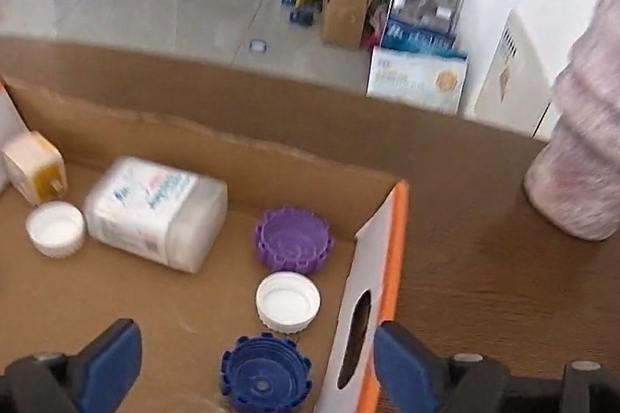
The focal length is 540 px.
Measured horizontally, which side edge of the photo is a shorter distance from the beige plug adapter @ (33, 167): left or right?
=> left
Would the centre of the photo get closer to the beige plug adapter @ (33, 167) if the beige plug adapter @ (33, 167) were nudged slightly leftward?
=> no
When a scanner sweeps this picture from top to bottom, does it reach the beige plug adapter @ (33, 167) later than the blue lid @ (263, 377)?
=> no
Does a band rising from the image's bottom edge touch the blue lid @ (263, 377) before it touches the beige plug adapter @ (33, 167)?
=> yes
